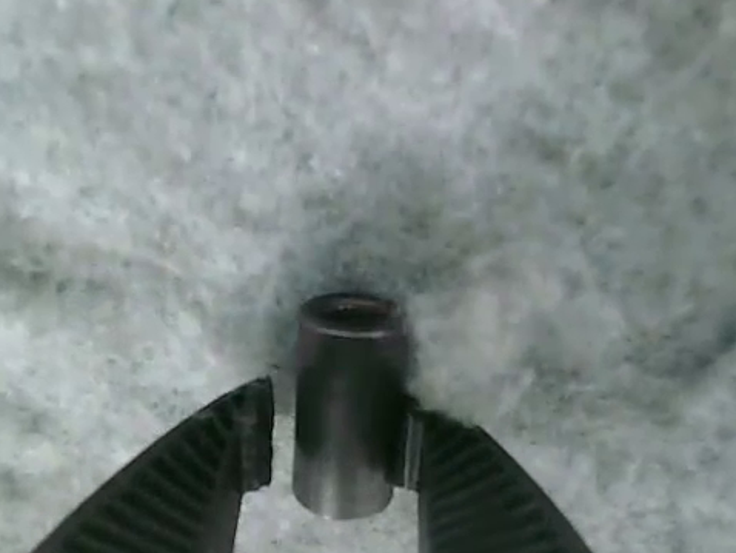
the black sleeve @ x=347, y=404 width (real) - 0.022m
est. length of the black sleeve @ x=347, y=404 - 0.038m
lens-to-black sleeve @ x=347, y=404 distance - 0.112m
